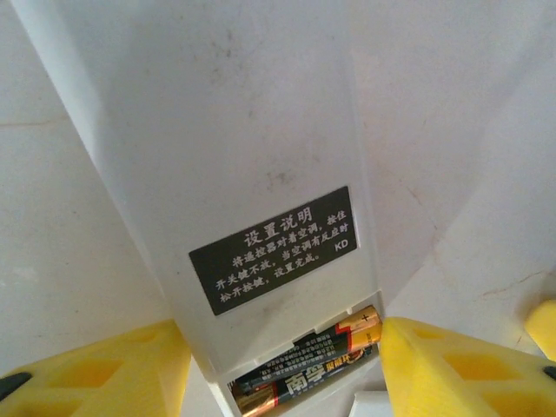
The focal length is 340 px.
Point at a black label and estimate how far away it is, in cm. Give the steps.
Position in the image: (257, 260)
Edges: (202, 284), (353, 220)
Span in the image = sqrt((353 - 202)^2 + (284 - 220)^2) = 164 px
Physical span: about 3.7 cm
Distance = focal length * physical span / span in the image = 340 * 3.7 / 164 = 7.7 cm
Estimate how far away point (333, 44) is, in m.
0.067
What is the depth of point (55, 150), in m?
0.071
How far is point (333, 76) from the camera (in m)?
0.069
